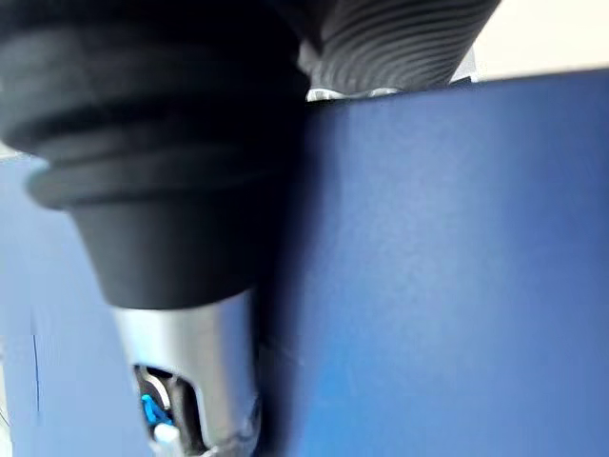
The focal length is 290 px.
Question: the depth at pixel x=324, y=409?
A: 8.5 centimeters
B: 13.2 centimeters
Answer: A: 8.5 centimeters

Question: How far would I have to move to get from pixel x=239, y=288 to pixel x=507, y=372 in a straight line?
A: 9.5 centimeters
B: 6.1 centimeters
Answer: B: 6.1 centimeters

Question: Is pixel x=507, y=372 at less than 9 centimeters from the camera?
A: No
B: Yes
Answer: B: Yes

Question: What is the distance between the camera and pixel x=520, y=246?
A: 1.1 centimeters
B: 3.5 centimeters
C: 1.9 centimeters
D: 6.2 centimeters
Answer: D: 6.2 centimeters

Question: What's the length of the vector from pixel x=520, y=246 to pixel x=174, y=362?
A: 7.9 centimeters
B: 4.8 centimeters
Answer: A: 7.9 centimeters

